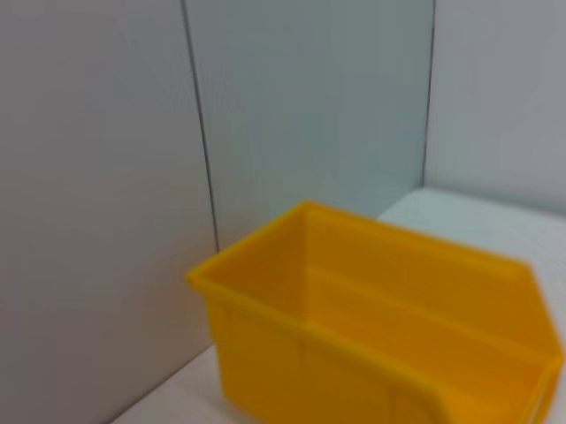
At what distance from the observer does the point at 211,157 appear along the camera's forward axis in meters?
0.43

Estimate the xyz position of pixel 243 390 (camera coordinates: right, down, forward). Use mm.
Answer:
(-25, 131, 400)

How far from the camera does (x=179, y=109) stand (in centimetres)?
39.4

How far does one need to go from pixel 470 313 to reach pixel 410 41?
39.0 centimetres

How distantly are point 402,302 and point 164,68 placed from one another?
9.95 inches

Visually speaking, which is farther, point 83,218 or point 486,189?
point 486,189

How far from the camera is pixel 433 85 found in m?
0.73

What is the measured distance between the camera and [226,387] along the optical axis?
41.7 centimetres

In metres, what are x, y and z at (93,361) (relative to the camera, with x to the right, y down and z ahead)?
(-0.132, 0.106, 0.389)

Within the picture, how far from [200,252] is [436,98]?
17.38 inches

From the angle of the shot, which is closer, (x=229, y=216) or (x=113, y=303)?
(x=113, y=303)

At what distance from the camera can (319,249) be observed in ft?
1.53

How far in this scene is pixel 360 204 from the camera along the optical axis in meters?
0.66

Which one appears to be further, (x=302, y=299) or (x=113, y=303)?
(x=302, y=299)

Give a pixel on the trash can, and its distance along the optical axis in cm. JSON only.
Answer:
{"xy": [371, 336], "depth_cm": 46.2}

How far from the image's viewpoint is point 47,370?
14.22 inches

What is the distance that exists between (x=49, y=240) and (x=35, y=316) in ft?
0.17

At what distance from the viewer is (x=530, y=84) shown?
2.156 feet
